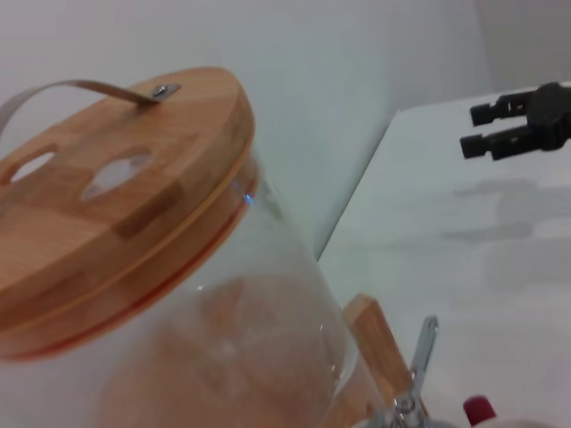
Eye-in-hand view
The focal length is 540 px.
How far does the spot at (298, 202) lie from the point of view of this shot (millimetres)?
457 mm
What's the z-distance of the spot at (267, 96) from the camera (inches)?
16.5 in
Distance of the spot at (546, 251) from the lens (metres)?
0.369 m
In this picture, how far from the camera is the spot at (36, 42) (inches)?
10.6 in
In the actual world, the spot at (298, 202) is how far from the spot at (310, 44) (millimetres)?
136 mm
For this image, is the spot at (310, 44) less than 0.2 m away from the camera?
No
